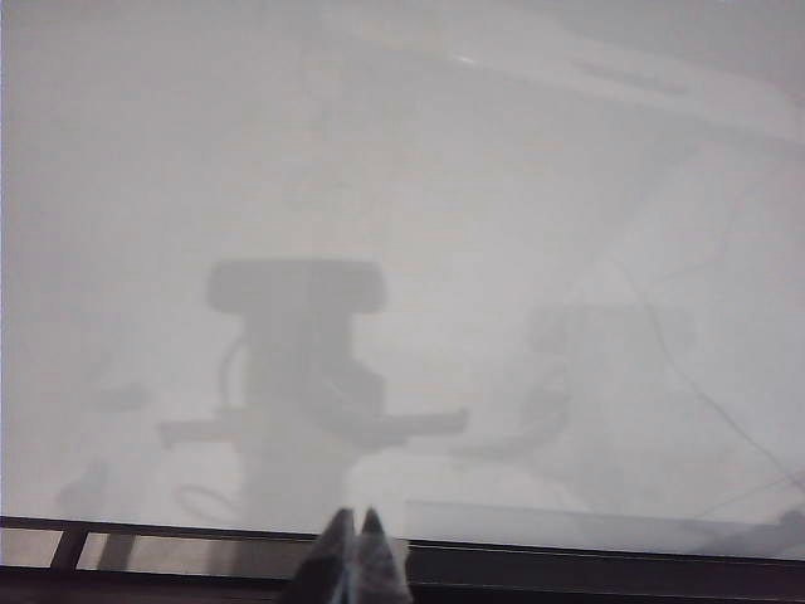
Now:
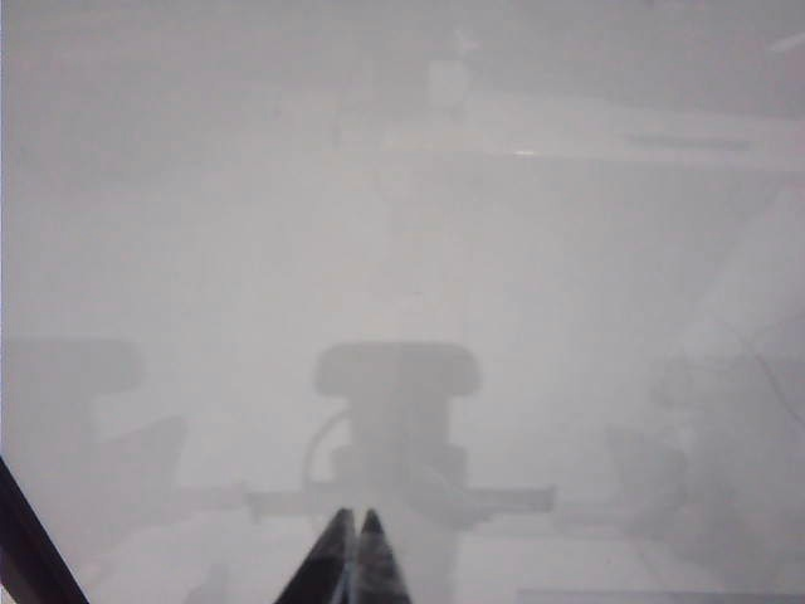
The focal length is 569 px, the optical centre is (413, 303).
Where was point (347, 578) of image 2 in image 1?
on the gripper
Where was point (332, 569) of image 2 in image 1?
on the gripper
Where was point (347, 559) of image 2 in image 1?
on the gripper
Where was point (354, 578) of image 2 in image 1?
on the gripper
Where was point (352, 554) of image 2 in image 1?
on the gripper
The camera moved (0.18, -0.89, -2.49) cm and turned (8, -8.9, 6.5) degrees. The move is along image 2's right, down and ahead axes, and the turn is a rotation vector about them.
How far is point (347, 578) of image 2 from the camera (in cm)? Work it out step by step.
Match in image 1: it moves with the camera, so can't triangulate
Estimated depth ≈ 8.1 cm
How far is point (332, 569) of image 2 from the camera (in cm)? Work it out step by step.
Match in image 1: it moves with the camera, so can't triangulate
Estimated depth ≈ 8.0 cm
